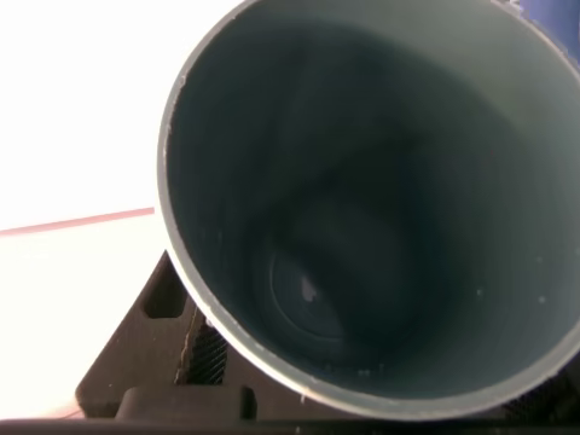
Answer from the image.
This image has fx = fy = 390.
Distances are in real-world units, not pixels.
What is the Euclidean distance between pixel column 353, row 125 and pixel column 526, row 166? About 4.6 centimeters
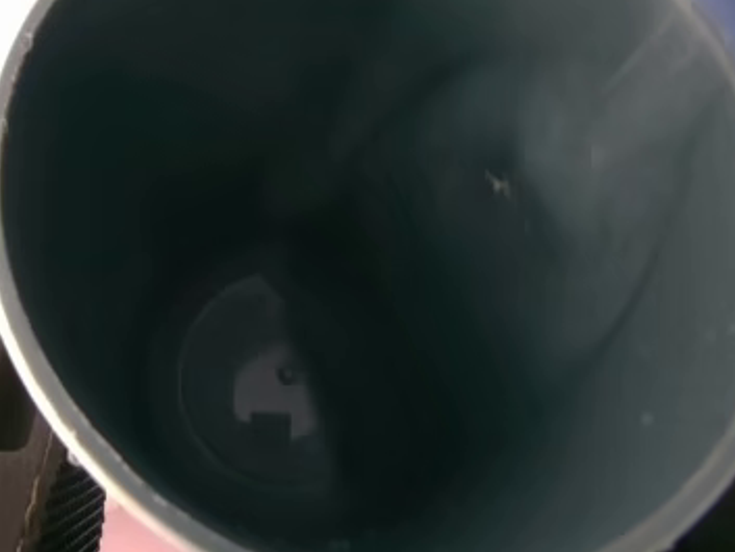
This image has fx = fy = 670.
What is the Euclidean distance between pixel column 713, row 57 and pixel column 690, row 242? About 1.9 centimeters
